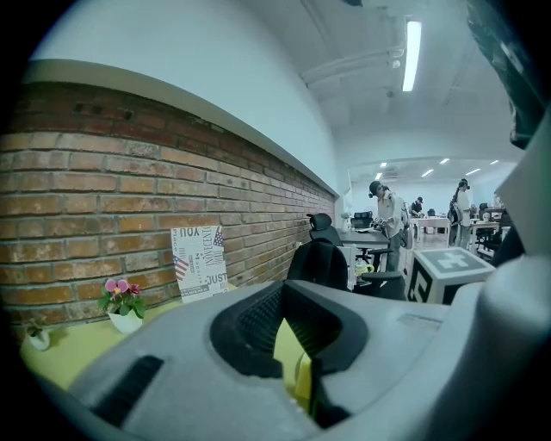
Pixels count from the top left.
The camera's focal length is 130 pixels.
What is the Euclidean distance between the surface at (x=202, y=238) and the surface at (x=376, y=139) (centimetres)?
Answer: 335.5 centimetres
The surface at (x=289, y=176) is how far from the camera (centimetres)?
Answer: 104.5 centimetres
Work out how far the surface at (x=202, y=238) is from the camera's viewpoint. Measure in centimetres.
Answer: 39.7 centimetres
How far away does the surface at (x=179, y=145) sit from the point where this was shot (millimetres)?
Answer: 371 millimetres
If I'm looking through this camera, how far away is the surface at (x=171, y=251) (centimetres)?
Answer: 35.6 centimetres
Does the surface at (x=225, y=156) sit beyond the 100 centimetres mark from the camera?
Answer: No
